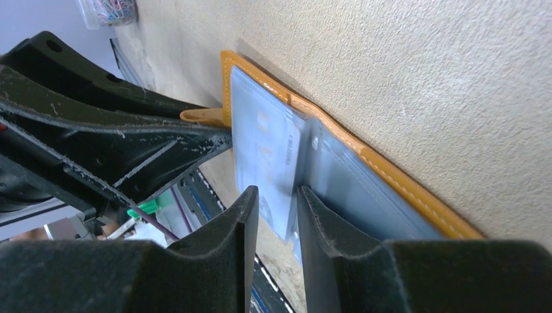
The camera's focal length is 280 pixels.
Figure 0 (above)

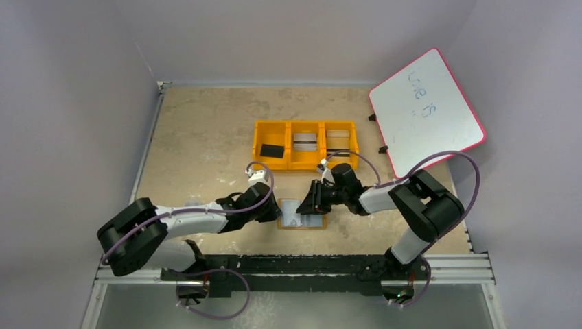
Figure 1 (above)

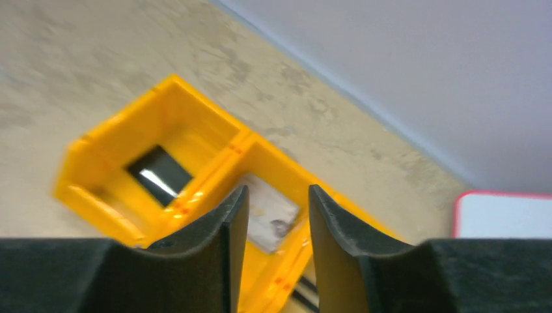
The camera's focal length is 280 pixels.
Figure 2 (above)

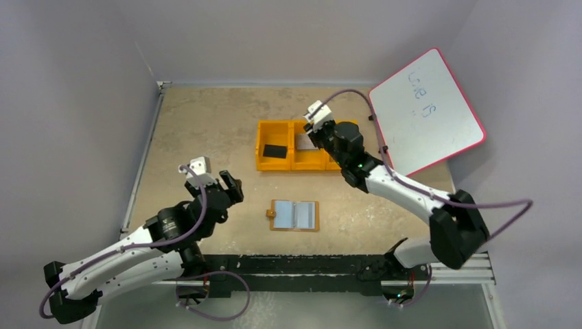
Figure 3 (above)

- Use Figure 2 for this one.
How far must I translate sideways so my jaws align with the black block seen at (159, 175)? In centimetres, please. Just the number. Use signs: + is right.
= -15.0
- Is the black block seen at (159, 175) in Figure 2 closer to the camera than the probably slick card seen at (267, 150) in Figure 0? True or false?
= false
